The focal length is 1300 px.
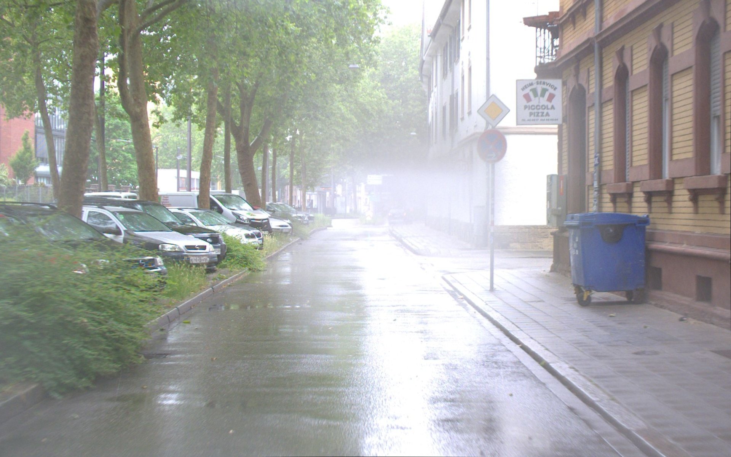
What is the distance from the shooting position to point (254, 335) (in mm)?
15383

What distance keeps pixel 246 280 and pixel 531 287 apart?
276 inches

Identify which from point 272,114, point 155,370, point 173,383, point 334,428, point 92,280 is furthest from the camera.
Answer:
point 272,114

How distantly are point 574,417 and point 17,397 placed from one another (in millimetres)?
4080

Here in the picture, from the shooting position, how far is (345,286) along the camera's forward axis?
22639 millimetres

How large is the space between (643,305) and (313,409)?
9874 mm

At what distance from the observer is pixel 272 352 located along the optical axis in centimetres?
1381

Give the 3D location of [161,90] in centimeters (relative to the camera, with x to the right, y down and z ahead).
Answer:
(-525, -344, 3397)

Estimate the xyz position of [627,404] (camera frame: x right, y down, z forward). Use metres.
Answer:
(2.00, 1.35, 9.86)

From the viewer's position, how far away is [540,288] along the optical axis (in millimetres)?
22865

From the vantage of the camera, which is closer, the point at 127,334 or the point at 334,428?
the point at 334,428

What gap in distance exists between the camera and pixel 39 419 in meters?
9.29

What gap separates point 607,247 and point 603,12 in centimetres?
639

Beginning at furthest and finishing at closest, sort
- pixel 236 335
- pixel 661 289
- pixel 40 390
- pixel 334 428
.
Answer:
1. pixel 661 289
2. pixel 236 335
3. pixel 40 390
4. pixel 334 428

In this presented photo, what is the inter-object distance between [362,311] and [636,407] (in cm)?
1305

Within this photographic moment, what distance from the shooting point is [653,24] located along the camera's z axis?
19.3m

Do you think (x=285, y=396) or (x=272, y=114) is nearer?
(x=285, y=396)

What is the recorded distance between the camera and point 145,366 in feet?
41.4

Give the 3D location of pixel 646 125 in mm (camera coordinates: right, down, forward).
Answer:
(4312, -1483, 19872)

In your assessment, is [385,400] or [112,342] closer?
[385,400]

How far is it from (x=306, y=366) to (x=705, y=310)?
605cm

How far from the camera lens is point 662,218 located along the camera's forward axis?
18.8m

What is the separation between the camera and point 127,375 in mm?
11746
